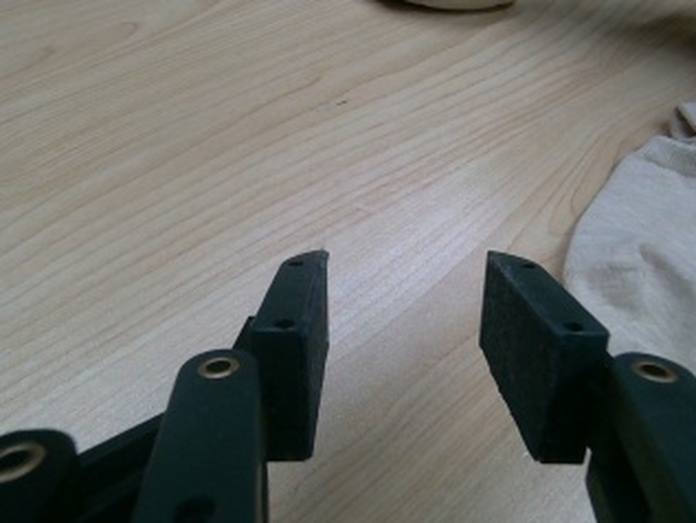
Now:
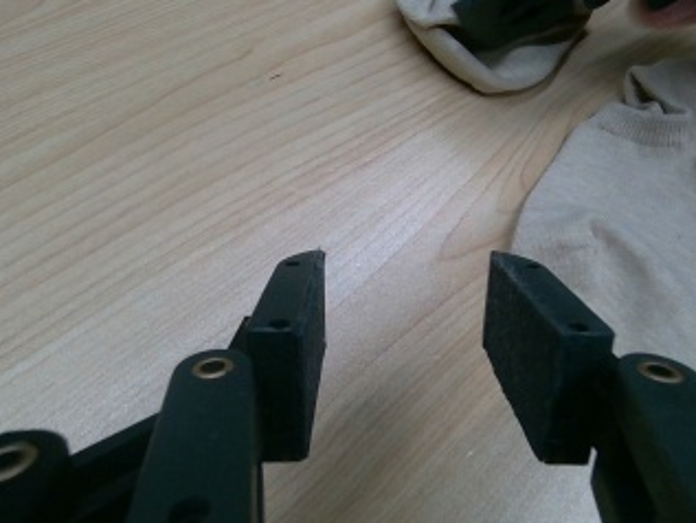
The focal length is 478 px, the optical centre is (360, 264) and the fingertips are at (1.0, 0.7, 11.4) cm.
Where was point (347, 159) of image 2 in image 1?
[409, 180]
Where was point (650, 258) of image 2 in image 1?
out of view
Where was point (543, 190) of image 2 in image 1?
[592, 215]
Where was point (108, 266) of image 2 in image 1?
[196, 267]
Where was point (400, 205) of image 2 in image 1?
[459, 224]
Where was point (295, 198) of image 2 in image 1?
[362, 214]
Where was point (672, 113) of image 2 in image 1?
out of view
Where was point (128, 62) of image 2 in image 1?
[210, 86]
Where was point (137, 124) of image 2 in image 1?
[219, 141]
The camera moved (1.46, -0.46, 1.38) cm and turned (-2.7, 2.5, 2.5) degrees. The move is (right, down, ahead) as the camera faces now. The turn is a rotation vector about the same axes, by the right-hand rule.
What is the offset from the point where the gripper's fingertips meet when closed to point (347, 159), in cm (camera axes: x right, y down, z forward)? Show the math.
Same point in image 1: (409, 180)
Lens distortion: small
With the camera's turn undone = (409, 180) rotated by (2.7, -2.5, -2.5) degrees = (384, 155)
Shift in x = 384 - 347 = 37 px
Pixels from centre = 384 - 360 = 24 px
Depth = (focal length × move right - pixels from centre × move ahead) / shift = (478 × 1.46 - 24 × 1.38) / 37 = (697.88 - 33.12) / 37 = 664.76 / 37 = 18.0 cm
Right of the camera = (x - centre x) × depth / focal length = (347 - 360) × 18.0 / 478 = -0.5 cm
Down from the camera = (y - centre y) × depth / focal length = (159 - 264) × 18.0 / 478 = -4.0 cm
From the fingertips = (right, down, depth) - fingertips = (-0.5, -4.0, 18.0) - (1.0, 0.7, 11.4) = (-1.5, -4.7, 6.6) cm
Would the fingertips close on that exact spot? no
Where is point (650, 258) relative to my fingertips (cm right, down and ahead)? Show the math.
Same point in image 1: out of view, so can't triangulate
Depth by eye ≈ 15.8 cm
Right of the camera = (x - centre x) × depth / focal length = (650 - 360) × 15.8 / 478 = 9.6 cm
Down from the camera = (y - centre y) × depth / focal length = (258 - 264) × 15.8 / 478 = -0.2 cm
From the fingertips = (right, down, depth) - fingertips = (9.6, -0.2, 15.8) - (1.0, 0.7, 11.4) = (8.6, -0.9, 4.4) cm
Would the fingertips close on that exact spot? no
